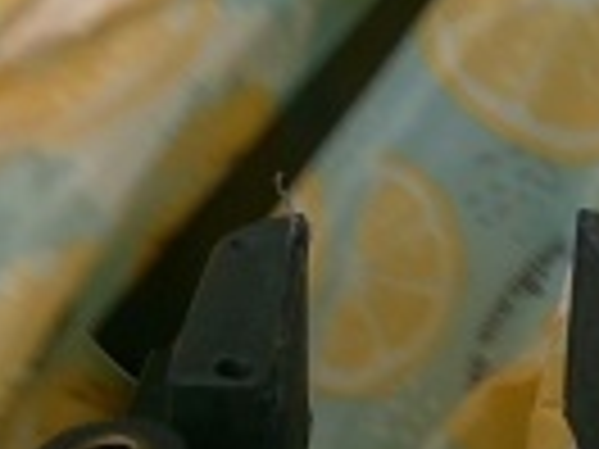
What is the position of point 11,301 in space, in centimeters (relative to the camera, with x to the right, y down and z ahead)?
(-4.4, 1.2, 15.4)

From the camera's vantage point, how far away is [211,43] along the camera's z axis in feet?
0.586

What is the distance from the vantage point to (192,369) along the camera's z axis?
0.255ft

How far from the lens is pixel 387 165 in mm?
166

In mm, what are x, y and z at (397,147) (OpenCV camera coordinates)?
(17, -13, 166)

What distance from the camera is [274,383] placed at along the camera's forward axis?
0.077 meters

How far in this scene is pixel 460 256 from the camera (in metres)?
0.163

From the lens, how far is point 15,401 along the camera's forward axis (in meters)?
0.151

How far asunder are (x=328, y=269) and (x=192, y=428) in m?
0.088

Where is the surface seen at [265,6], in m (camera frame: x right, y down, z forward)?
(-0.006, -0.040, 0.184)

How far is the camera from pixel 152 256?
0.173 meters

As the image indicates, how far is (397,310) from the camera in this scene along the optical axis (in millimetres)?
161

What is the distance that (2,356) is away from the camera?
15.0cm
